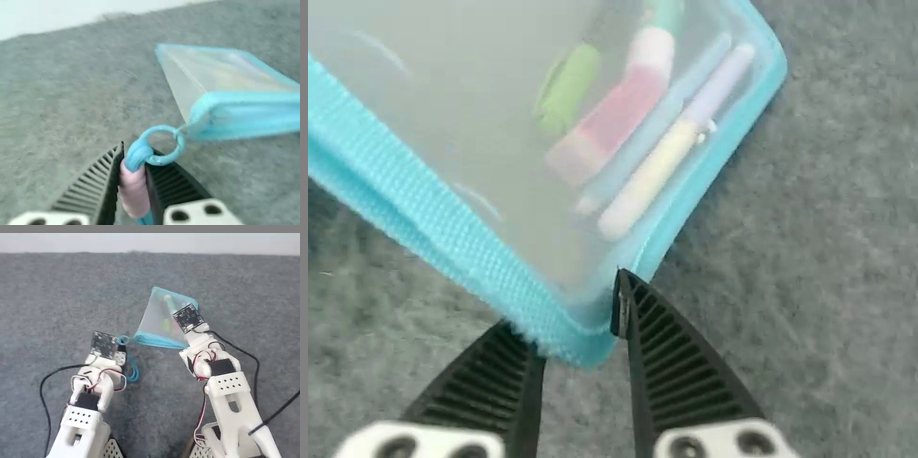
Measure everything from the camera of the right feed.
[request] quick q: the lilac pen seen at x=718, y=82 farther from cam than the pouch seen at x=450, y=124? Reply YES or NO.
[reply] YES
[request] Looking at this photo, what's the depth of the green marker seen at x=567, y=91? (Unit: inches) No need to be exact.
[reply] 8
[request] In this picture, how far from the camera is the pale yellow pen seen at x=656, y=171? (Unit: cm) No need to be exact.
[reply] 19
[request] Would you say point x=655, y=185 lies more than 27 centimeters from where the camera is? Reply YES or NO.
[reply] NO
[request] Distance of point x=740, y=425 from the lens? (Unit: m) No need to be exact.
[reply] 0.08
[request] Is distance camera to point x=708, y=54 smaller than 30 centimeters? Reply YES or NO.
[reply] YES
